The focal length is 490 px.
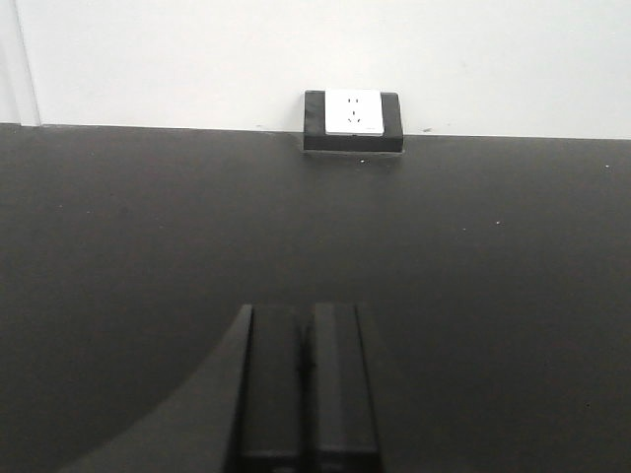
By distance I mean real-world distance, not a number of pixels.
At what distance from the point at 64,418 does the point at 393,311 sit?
23.9 centimetres

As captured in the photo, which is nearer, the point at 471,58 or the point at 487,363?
the point at 487,363

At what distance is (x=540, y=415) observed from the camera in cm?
30.4

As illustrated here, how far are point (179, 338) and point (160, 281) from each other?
78mm

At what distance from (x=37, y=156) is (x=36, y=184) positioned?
9.8 cm

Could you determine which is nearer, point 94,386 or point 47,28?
point 94,386

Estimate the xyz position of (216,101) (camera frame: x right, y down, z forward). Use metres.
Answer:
(-0.138, -0.179, 0.770)

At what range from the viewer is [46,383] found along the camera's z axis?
0.313 metres

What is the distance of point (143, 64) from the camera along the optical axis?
0.740 meters

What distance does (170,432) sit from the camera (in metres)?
0.073

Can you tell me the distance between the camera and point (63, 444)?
274 millimetres

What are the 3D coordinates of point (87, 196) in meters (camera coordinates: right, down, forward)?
(-0.246, -0.021, 0.556)

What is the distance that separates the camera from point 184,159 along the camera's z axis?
668 mm

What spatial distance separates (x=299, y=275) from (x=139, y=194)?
9.51 inches

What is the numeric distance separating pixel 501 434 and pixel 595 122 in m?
0.686

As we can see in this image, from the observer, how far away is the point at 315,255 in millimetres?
460

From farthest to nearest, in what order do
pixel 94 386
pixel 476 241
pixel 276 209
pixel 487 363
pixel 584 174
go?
pixel 584 174
pixel 276 209
pixel 476 241
pixel 487 363
pixel 94 386

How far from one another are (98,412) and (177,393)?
0.249 metres

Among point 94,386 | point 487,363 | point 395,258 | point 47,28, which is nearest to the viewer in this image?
point 94,386

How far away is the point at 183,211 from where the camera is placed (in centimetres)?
53.2

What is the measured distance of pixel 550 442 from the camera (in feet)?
0.940

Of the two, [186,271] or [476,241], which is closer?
[186,271]

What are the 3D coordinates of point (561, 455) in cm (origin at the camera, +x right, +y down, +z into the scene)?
(14.7, 13.7, 27.9)
